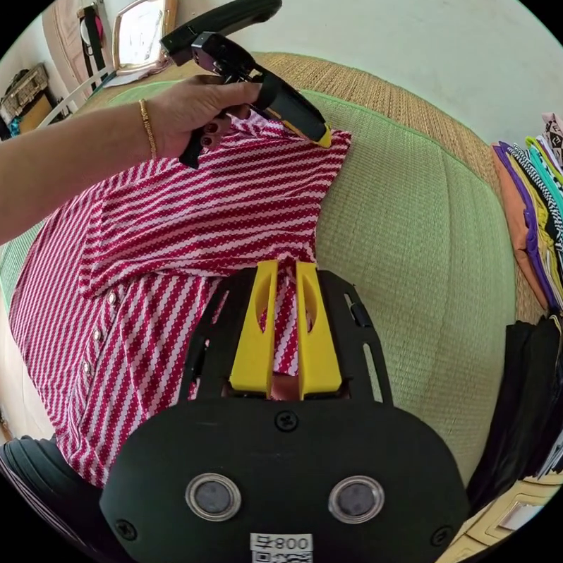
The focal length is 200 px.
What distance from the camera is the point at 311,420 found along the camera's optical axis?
47 millimetres

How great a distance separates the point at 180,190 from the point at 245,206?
3.29 inches

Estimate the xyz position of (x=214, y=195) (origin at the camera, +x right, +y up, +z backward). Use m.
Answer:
(-0.071, 0.089, -0.189)

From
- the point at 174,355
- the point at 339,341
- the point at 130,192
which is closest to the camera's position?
the point at 339,341

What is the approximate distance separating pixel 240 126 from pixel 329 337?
0.894ft

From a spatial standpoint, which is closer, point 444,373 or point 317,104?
point 444,373

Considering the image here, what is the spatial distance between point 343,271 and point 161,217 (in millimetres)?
194

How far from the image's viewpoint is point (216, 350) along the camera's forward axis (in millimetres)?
71

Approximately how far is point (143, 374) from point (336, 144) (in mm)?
328

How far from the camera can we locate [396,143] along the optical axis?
231mm

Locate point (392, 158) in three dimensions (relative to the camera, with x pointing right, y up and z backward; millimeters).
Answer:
(156, 170, -220)

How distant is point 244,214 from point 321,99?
0.906 feet

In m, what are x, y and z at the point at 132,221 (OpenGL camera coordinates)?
(-0.170, 0.066, -0.184)

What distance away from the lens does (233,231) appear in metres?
0.181

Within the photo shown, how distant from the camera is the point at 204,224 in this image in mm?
180

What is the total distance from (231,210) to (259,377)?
0.162 metres

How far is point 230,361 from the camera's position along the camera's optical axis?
0.068m

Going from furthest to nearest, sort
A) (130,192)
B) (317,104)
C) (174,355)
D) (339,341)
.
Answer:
1. (317,104)
2. (130,192)
3. (174,355)
4. (339,341)

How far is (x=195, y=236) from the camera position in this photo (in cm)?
17.8

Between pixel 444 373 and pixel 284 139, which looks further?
pixel 284 139

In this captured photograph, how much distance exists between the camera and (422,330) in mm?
165

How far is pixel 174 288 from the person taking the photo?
165 millimetres
